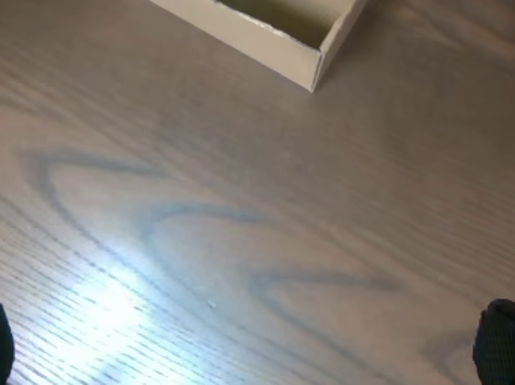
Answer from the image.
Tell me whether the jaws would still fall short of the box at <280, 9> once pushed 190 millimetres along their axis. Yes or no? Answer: Yes
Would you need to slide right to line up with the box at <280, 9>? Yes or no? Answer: Yes
